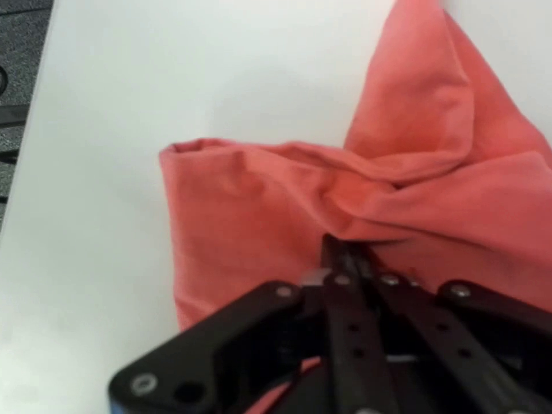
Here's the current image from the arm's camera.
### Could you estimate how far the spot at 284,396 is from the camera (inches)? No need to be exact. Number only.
3

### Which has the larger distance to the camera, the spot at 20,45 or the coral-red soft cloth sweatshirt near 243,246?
spot at 20,45

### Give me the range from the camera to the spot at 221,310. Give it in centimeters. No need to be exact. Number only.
11

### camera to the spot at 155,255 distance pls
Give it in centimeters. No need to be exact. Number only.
20

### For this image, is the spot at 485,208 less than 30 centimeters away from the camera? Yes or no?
Yes

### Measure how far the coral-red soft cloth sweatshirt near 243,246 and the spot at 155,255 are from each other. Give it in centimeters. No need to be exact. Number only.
5

